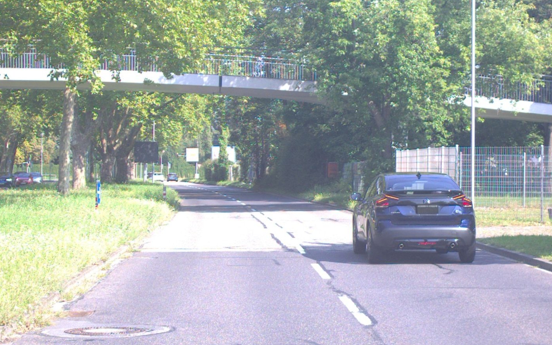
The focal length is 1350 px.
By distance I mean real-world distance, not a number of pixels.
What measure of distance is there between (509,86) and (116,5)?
2128cm

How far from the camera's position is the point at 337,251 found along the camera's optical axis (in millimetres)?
25363

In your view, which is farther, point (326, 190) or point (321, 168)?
point (321, 168)

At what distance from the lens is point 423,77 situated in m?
50.3

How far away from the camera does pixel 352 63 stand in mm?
52230

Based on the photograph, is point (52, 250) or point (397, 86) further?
point (397, 86)

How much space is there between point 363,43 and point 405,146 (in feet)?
14.9

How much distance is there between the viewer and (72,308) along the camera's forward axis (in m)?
14.7

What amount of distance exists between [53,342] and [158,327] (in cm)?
139

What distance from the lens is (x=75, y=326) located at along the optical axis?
1333cm

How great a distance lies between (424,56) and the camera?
50.6m

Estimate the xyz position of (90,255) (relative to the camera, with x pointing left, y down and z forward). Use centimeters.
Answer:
(269, 120, 1954)

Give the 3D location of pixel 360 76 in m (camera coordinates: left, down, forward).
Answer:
(-3.22, -3.62, 51.34)

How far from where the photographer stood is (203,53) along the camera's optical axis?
147 feet

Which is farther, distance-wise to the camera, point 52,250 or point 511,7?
point 511,7

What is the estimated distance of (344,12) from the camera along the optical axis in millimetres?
51268

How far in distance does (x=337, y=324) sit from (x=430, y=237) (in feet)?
26.8

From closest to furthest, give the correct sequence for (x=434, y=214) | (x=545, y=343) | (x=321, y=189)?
(x=545, y=343) < (x=434, y=214) < (x=321, y=189)

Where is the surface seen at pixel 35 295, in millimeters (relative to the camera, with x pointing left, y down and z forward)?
(2559, 1304, 14297)

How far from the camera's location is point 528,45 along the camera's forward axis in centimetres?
5014

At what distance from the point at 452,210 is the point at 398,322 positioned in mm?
8288

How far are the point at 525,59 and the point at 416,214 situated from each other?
103 ft

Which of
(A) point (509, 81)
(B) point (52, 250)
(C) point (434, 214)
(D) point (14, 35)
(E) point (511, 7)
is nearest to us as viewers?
(B) point (52, 250)
